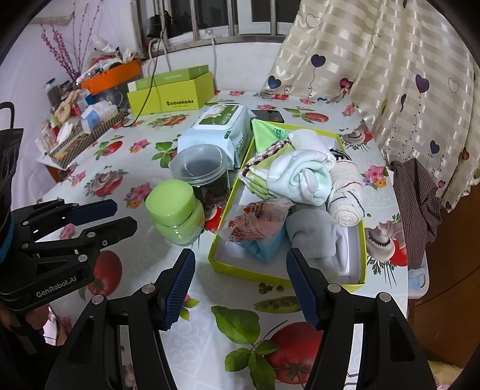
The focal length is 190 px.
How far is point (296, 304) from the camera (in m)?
0.157
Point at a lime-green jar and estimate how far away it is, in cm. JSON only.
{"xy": [177, 214], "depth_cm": 16.5}
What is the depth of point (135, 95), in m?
0.461
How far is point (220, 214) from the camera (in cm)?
23.4
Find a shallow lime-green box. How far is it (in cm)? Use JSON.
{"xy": [227, 257], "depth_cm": 18.8}
